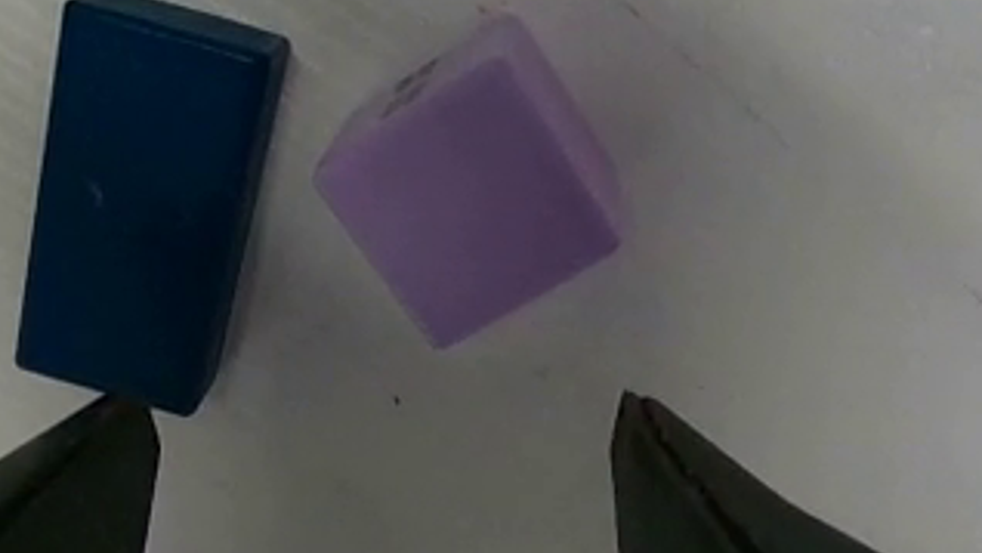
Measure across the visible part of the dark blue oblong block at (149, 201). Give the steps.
Actual size ~ 3.1 cm
Edges: (42, 179), (254, 224)
Size in the image = sqrt((254 - 42)**2 + (224 - 179)**2) = 217 px
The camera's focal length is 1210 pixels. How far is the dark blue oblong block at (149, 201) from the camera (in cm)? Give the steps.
Depth = focal length * actual size / size in the image = 1210 * 3.1 / 217 = 17.3 cm
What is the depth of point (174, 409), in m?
0.189
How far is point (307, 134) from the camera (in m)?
0.183
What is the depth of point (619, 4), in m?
0.170
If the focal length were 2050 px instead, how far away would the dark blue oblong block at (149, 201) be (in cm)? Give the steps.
Depth = focal length * actual size / size in the image = 2050 * 3.1 / 217 = 29.3 cm
